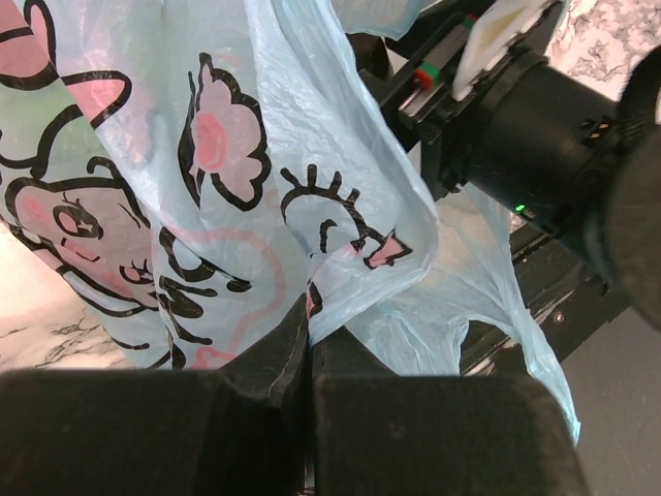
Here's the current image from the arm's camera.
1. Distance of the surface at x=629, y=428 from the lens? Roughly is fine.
It's roughly 47cm from the lens.
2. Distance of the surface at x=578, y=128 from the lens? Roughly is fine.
It's roughly 14cm from the lens.
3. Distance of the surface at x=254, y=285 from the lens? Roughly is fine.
It's roughly 20cm from the lens.
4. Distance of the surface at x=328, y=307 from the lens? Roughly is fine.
It's roughly 11cm from the lens.
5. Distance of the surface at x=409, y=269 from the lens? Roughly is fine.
It's roughly 11cm from the lens.
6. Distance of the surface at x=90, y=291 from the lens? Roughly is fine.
It's roughly 24cm from the lens.
